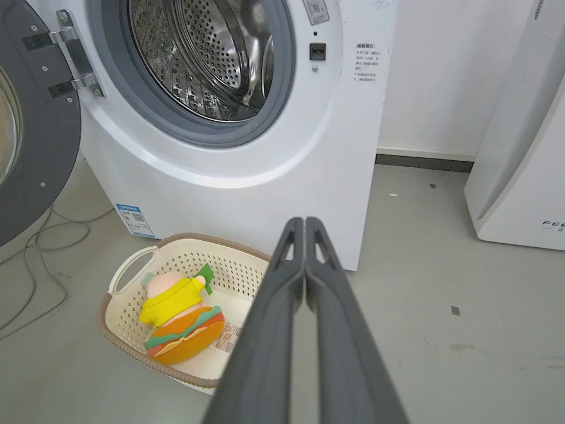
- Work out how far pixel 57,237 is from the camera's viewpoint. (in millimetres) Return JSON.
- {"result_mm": 890}
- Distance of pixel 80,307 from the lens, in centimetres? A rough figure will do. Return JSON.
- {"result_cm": 69}
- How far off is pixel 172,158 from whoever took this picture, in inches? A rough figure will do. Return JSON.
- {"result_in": 24}
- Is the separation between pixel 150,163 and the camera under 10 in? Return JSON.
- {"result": false}
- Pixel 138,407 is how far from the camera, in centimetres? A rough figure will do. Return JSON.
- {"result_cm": 52}
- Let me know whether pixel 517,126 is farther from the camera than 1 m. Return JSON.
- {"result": false}
